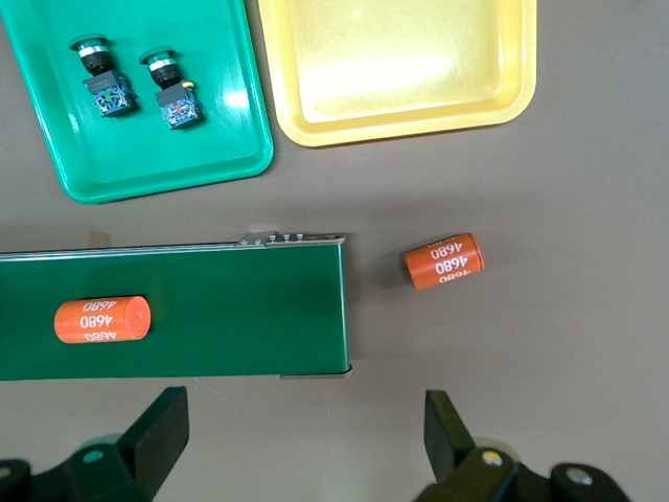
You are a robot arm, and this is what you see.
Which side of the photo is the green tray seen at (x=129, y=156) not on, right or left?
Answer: Right.
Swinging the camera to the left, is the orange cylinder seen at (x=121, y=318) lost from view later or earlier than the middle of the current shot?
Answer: Later.
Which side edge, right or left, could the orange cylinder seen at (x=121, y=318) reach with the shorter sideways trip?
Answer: Left.
